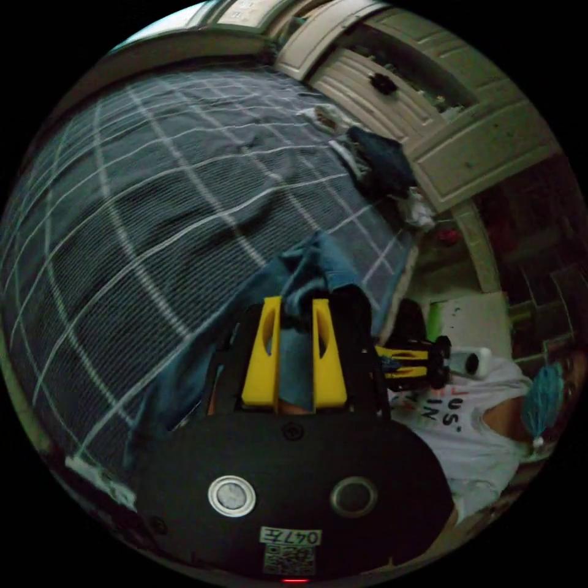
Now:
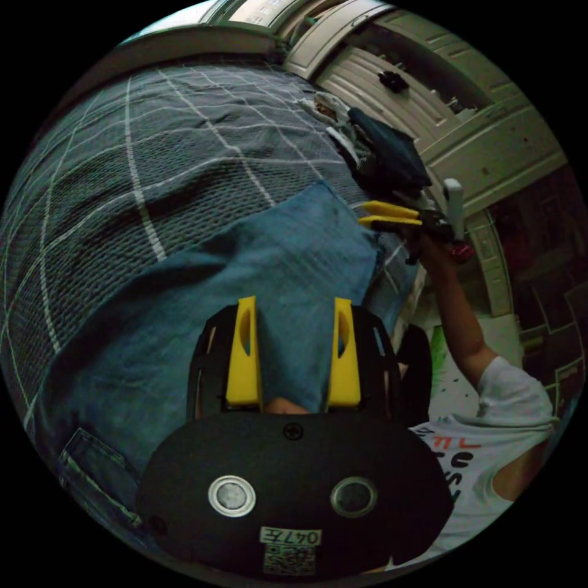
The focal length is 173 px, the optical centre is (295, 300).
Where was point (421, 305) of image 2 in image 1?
[418, 285]
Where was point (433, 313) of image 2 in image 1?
[429, 292]
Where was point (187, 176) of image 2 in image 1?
[255, 205]
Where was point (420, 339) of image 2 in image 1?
[413, 308]
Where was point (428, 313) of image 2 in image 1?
[424, 292]
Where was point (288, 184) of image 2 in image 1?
[317, 204]
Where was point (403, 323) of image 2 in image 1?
[398, 296]
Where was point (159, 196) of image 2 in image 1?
[244, 220]
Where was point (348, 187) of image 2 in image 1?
[353, 197]
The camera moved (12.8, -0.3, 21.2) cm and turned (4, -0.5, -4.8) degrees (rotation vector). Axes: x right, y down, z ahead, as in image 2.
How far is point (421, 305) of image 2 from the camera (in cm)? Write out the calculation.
In image 1: (418, 285)
Lens distortion: too large to triangulate
Depth by eye ≈ 212.7 cm
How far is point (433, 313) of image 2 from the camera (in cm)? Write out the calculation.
In image 1: (429, 292)
Lens distortion: too large to triangulate
Depth by eye ≈ 206.7 cm
